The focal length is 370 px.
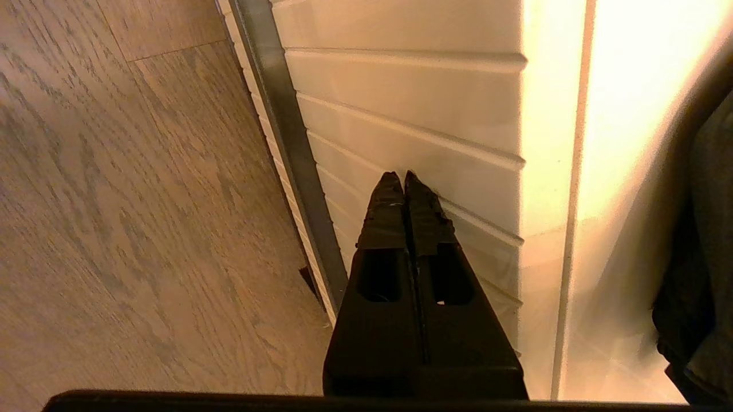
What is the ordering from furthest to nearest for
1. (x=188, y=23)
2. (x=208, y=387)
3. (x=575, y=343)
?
(x=208, y=387)
(x=188, y=23)
(x=575, y=343)

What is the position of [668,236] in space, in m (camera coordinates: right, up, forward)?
(0.113, -0.010, 0.138)

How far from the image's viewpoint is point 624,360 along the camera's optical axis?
170mm

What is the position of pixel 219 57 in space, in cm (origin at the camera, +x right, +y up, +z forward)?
(-17.3, 17.6, 42.6)

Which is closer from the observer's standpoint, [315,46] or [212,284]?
[315,46]

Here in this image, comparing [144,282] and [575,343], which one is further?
[144,282]

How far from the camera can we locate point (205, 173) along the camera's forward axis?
46.3 centimetres

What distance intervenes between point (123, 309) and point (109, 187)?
16.5 centimetres

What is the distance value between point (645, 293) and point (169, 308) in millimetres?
532

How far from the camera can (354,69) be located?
0.150 meters

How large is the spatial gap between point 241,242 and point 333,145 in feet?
1.202

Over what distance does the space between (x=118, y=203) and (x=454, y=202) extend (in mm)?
441

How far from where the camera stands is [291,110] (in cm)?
22.2

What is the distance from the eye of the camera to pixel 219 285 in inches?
20.70

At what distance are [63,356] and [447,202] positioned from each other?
21.83 inches

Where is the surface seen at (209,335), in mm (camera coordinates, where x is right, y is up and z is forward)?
(-236, -188, 545)

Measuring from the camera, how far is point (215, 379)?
0.575 m

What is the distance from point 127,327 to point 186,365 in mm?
107

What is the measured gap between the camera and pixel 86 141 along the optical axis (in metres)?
0.392

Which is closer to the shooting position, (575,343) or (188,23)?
(575,343)

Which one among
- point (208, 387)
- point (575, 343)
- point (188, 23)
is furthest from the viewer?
point (208, 387)

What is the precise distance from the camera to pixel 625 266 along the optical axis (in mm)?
135

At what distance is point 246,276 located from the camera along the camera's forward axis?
542mm
